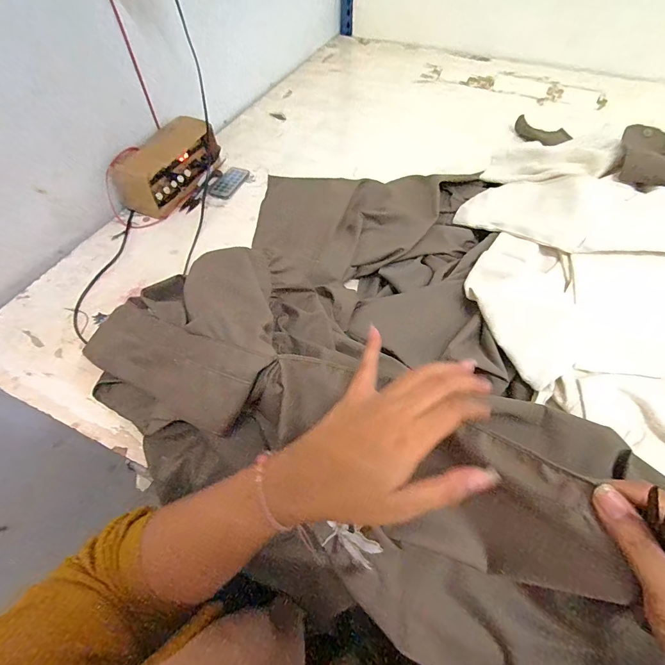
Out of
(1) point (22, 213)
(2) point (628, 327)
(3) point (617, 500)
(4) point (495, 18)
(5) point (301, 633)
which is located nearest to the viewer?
(3) point (617, 500)

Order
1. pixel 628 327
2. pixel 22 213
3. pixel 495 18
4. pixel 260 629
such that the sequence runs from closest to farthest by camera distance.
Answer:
1. pixel 260 629
2. pixel 628 327
3. pixel 22 213
4. pixel 495 18

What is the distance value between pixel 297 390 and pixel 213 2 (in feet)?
2.381

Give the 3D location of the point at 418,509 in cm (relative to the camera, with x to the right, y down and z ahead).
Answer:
(5.4, 11.2, 23.4)

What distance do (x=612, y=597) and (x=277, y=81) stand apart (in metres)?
1.045

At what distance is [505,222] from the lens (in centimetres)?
46.2

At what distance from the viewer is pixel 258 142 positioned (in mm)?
750

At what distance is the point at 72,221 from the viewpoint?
596 mm

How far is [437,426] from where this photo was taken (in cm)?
24.3

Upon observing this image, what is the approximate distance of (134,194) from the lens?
60.2cm

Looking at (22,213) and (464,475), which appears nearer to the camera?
(464,475)

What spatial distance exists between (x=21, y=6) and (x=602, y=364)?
81.7 centimetres

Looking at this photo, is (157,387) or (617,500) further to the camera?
(157,387)

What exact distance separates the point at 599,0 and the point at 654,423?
113.5cm

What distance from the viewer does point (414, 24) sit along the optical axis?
1.030m

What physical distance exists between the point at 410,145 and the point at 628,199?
44.3 cm

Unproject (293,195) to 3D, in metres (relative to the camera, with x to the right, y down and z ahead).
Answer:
(-0.068, -0.237, 0.635)

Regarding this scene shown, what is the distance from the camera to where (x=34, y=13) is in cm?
48.5

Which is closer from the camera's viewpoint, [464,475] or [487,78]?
[464,475]

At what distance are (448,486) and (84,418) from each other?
398 millimetres

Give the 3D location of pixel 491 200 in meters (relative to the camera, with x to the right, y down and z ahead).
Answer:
(0.212, -0.176, 0.492)

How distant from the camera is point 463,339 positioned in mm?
418

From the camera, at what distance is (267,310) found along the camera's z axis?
0.361 m
